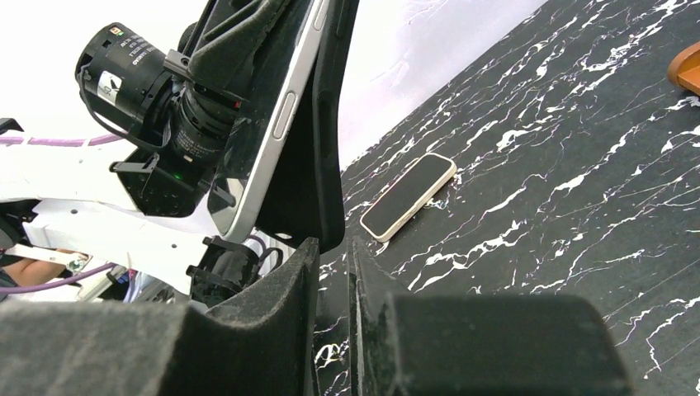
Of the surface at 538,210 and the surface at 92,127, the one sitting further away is the surface at 92,127.
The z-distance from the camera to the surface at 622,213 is 12 inches.
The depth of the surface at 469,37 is 27 inches.
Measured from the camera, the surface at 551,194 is 14 inches away.
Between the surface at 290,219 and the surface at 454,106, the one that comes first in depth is the surface at 290,219.
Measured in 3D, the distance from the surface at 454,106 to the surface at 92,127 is 25 inches.
